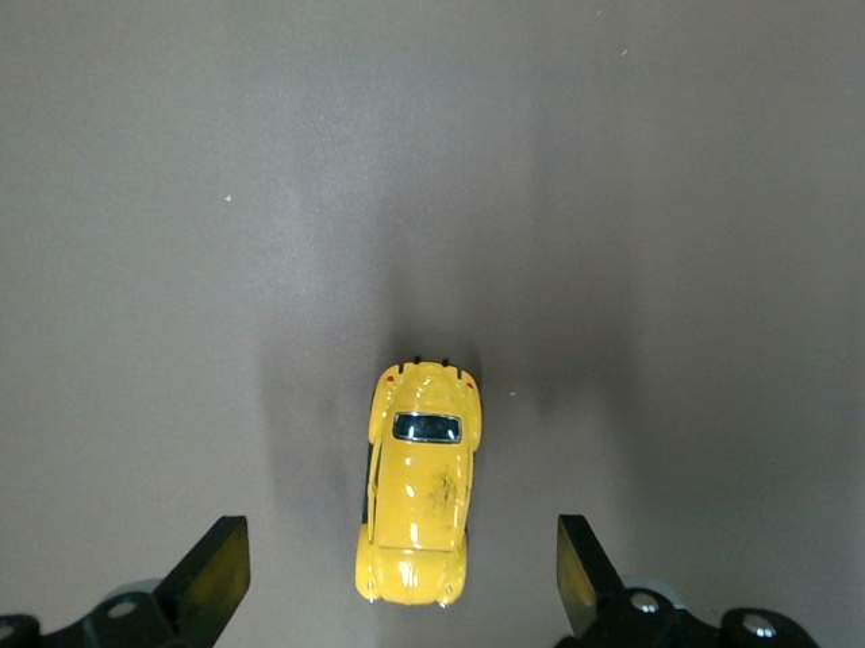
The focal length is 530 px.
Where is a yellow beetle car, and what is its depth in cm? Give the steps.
Pixel: (425, 417)
Opposite edges: (408, 603), (431, 361)
Apparent span = √((431 − 408)² + (603 − 361)²) = 243 px
True span ≈ 9.4 cm
Distance = focal length × true span / apparent span = 530 × 9.4 / 243 = 20.5 cm
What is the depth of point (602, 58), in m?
0.212
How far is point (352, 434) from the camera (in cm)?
22.7
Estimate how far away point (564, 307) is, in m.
0.225
